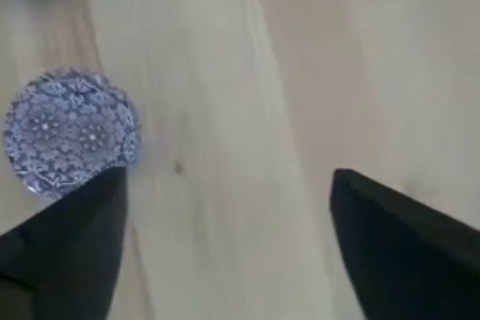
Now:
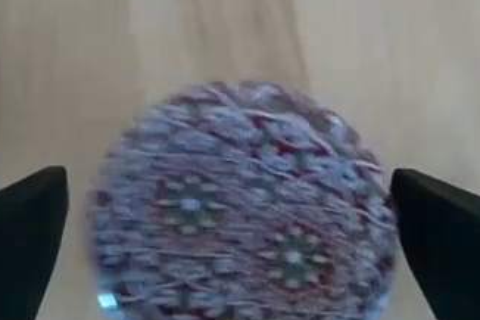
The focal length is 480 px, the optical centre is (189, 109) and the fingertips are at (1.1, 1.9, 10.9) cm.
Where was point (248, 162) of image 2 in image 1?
[64, 103]
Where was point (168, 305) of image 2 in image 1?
[44, 171]
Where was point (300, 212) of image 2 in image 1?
[91, 118]
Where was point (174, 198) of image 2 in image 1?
[38, 126]
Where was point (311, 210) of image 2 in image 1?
[95, 116]
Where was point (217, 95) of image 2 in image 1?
[45, 77]
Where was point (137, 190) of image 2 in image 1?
[21, 126]
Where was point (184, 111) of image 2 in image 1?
[33, 87]
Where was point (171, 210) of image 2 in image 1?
[37, 131]
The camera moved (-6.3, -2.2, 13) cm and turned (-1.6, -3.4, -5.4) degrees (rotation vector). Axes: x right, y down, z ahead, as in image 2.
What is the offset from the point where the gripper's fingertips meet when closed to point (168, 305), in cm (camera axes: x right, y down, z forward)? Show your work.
Same point in image 1: (44, 171)
Lens distortion: small
Corrected for the turn = (44, 171) rotated by (1.6, 3.4, 5.4) degrees = (70, 144)
Shift in y = 144 - 305 = -161 px
Pixels from centre = 144 - 109 = 35 px
Depth = (focal length · move down - pixels from centre · move ahead) / shift = (480 · (-2.2) - 35 · 13) / (-161) = (-1056 - 455) / (-161) = -1511 / (-161) = 9.4 cm
Right of the camera = (x - centre x) · depth / focal length = (168 - 189) · 9.4 / 480 = -0.4 cm
Down from the camera = (y - centre y) · depth / focal length = (305 - 109) · 9.4 / 480 = 3.8 cm
Offset = (right, down, depth) - fingertips = (-0.4, 3.8, 9.4) - (1.1, 1.9, 10.9) = (-1.5, 1.9, -1.5) cm
Would closing now pinch that exact spot? maybe
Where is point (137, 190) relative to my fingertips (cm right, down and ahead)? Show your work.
Same point in image 1: (21, 126)
Lens distortion: small
Corrected for the turn = (21, 126) rotated by (1.6, 3.4, 5.4) degrees = (52, 98)
Shift in y = 98 - 190 = -92 px
Pixels from centre = 98 - 109 = -11 px
Depth = (focal length · move down - pixels from centre · move ahead) / shift = (480 · (-2.2) - (-11) · 13) / (-92) = (-1056 - (-143)) / (-92) = -913 / (-92) = 9.9 cm
Right of the camera = (x - centre x) · depth / focal length = (137 - 189) · 9.9 / 480 = -1.1 cm
Down from the camera = (y - centre y) · depth / focal length = (190 - 109) · 9.9 / 480 = 1.7 cm
Offset = (right, down, depth) - fingertips = (-1.1, 1.7, 9.9) - (1.1, 1.9, 10.9) = (-2.2, -0.2, -1.0) cm
Would closing now pinch that exact spot? maybe
